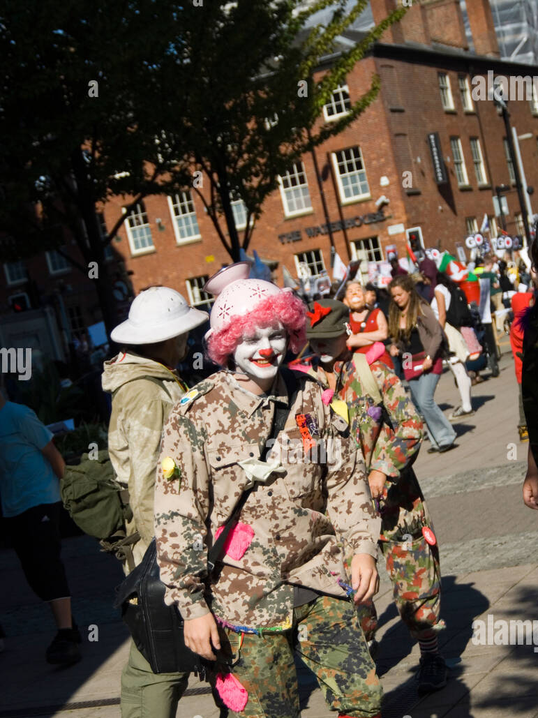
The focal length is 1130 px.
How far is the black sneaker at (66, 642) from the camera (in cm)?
765.2
